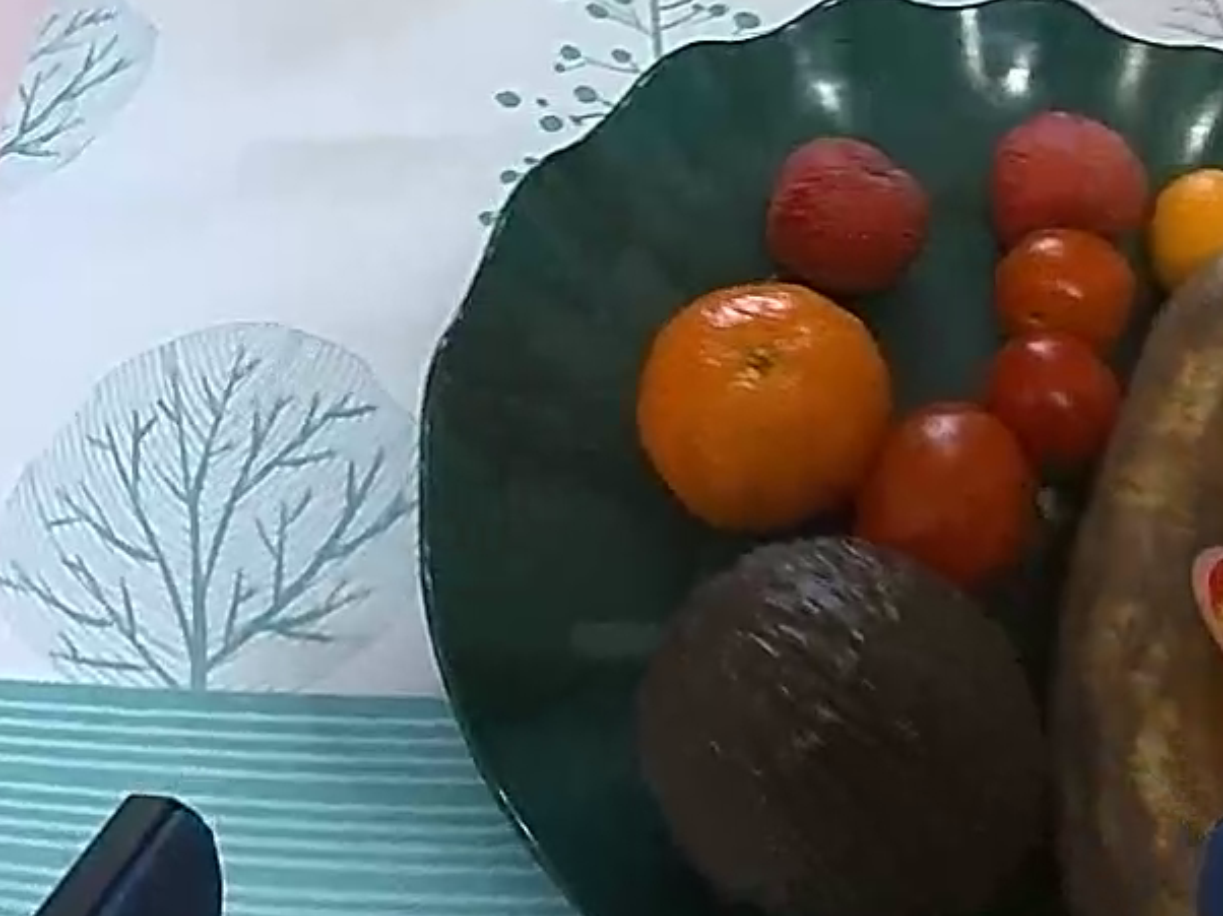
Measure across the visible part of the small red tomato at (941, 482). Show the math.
Real size ≈ 3.1 cm
Endpoints: (880, 452), (1033, 527)
Apparent size = √((1033 - 880)² + (527 - 452)²) = 170 px
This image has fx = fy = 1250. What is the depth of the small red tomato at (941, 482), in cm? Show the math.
Distance from the camera = focal length × real size / apparent size = 1250 × 3.1 / 170 = 22.8 cm
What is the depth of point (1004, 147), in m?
0.258
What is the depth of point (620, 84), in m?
0.294
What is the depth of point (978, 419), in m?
0.223
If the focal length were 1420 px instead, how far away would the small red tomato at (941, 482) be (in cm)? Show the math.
Distance from the camera = focal length × real size / apparent size = 1420 × 3.1 / 170 = 25.9 cm
